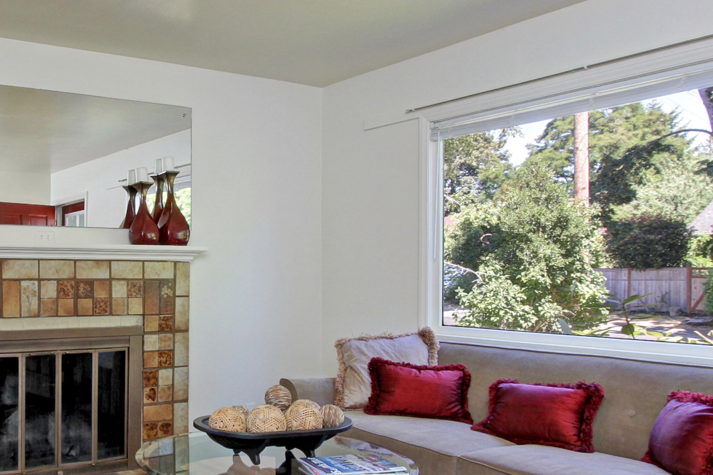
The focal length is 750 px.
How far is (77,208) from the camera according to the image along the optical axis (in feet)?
13.5

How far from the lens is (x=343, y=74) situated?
4.93 meters

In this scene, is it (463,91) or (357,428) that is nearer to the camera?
(357,428)

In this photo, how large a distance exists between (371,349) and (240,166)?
5.13 ft

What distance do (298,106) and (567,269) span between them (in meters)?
2.13

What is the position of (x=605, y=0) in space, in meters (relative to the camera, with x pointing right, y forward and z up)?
(1.08, 3.70, 1.04)

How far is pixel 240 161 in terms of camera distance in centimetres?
482

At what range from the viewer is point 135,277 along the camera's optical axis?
427 centimetres

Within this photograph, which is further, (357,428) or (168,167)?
(168,167)

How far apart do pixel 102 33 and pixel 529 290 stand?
261 centimetres

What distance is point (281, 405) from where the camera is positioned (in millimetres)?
2725

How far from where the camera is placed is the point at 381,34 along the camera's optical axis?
4119mm

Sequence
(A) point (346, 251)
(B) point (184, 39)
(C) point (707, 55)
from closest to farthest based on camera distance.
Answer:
(C) point (707, 55) → (B) point (184, 39) → (A) point (346, 251)

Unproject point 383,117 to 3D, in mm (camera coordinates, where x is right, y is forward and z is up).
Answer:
(142, 4767, 724)

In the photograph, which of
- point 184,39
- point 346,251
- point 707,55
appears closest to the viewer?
point 707,55

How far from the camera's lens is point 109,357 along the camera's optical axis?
13.7ft

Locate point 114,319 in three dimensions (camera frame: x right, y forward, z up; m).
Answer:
(-1.40, 4.18, -0.47)

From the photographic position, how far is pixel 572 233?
3.94 meters

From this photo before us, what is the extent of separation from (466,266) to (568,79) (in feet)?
3.67

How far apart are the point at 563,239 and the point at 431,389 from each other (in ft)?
3.30

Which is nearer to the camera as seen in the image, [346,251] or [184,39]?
[184,39]

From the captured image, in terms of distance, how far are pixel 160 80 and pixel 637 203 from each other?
268 cm

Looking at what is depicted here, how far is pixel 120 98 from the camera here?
4.29 metres
